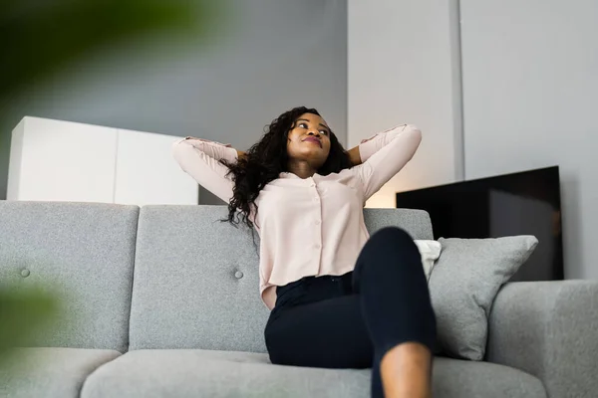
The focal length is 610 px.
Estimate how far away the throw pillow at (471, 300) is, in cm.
152.2
